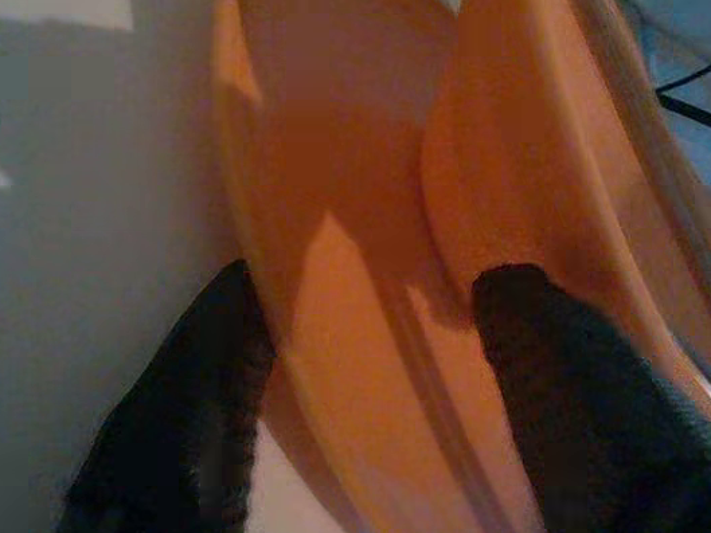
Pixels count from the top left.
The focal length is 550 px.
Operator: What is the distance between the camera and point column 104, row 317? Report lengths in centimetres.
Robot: 8.4 centimetres.
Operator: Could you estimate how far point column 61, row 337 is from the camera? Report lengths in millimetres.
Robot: 79 millimetres.
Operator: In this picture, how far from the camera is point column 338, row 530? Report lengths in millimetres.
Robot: 92 millimetres.
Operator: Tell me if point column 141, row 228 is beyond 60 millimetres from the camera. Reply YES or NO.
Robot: YES.
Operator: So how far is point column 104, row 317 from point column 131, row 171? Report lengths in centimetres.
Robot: 2.9 centimetres.
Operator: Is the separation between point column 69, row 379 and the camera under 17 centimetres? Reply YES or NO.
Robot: YES.
